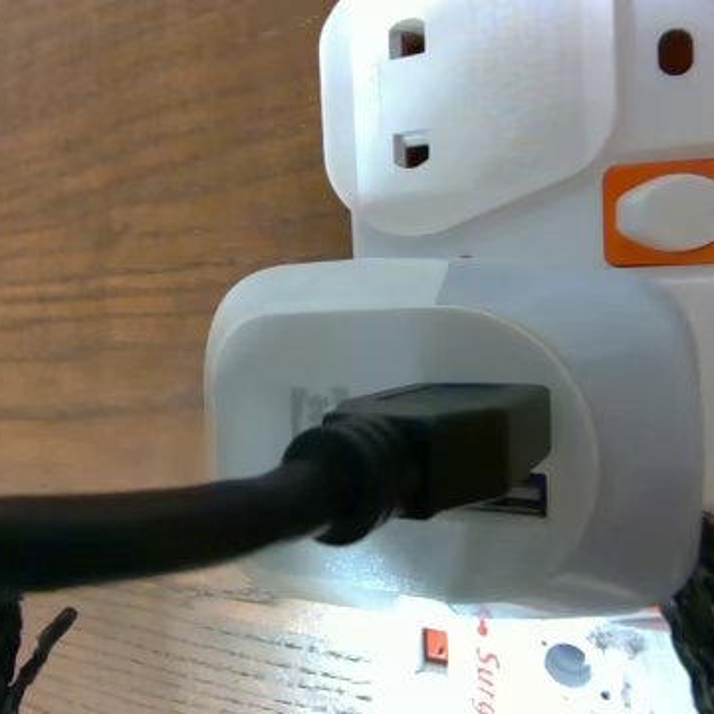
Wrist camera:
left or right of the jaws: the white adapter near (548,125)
Right
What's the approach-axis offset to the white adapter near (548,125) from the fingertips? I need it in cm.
3.2 cm
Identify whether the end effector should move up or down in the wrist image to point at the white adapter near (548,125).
Up
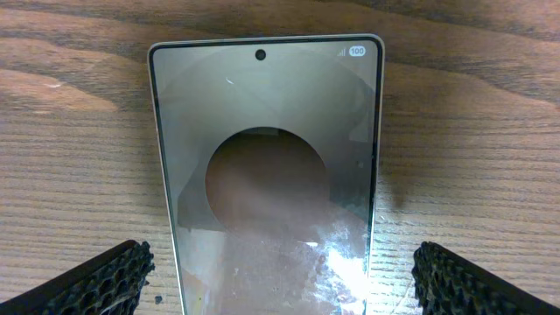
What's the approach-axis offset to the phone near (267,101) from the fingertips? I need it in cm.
3.1 cm
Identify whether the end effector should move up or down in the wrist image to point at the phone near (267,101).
Up
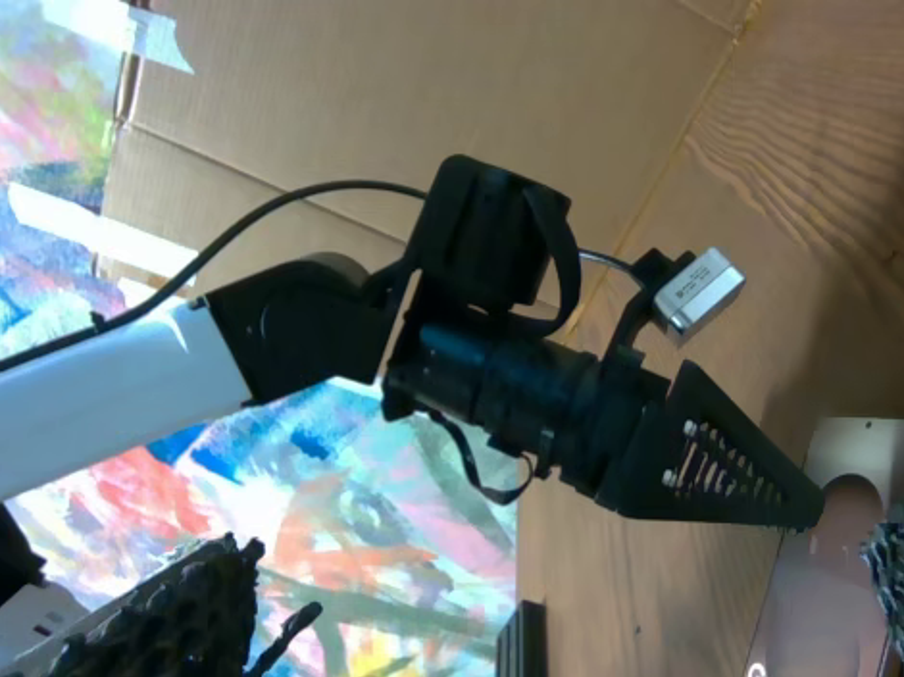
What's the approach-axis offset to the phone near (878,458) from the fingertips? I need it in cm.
15.4 cm
